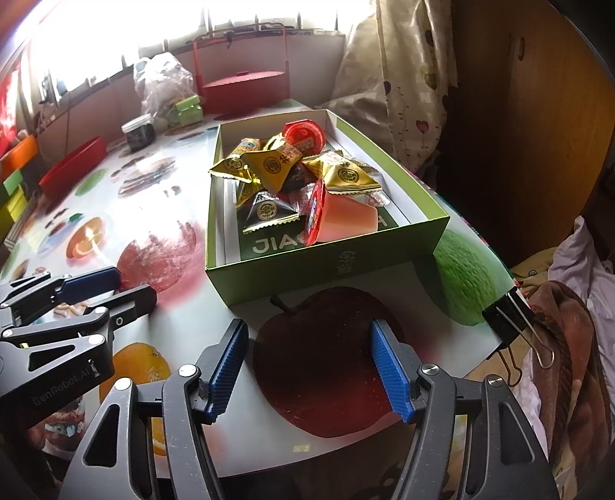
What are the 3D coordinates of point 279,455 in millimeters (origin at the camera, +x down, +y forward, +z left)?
(91, 84, 13)

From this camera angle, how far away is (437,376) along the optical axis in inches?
2.63

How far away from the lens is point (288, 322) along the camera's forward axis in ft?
0.42

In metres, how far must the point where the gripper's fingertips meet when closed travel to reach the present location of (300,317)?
0.007

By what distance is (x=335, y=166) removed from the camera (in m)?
0.15

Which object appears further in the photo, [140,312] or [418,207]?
[418,207]

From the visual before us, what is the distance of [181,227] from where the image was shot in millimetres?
184

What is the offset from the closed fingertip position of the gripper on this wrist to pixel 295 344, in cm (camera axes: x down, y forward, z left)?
(0.8, -0.9, 0.7)

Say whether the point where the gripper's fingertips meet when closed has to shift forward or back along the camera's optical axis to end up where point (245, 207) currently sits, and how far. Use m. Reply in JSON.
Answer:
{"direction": "forward", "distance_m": 0.058}

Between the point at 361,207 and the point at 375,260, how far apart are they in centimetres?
3.4

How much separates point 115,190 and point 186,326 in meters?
0.28

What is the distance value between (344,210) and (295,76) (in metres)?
0.73

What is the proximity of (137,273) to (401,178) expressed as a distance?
0.733ft

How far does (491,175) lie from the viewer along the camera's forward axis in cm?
60.8

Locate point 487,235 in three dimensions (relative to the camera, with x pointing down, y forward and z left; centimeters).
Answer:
(-9.9, 71.3, -69.7)

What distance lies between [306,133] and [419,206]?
13.1 cm

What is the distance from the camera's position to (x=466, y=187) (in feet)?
2.34

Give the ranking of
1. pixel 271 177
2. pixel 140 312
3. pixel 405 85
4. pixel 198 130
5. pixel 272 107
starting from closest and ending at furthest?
1. pixel 140 312
2. pixel 271 177
3. pixel 198 130
4. pixel 272 107
5. pixel 405 85

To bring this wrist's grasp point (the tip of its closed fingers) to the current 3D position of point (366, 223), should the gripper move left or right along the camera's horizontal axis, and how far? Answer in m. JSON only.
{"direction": "right", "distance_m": 0.035}

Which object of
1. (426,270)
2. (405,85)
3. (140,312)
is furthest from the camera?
(405,85)

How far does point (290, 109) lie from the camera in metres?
0.40

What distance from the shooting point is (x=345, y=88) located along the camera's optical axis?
0.62 m

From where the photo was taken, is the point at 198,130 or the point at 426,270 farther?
the point at 198,130

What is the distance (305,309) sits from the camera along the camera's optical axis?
13.3cm

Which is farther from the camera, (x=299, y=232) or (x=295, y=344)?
(x=299, y=232)

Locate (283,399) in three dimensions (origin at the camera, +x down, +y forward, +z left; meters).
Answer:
(0.068, 0.102, 0.011)

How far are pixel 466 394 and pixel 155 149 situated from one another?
1.612 feet
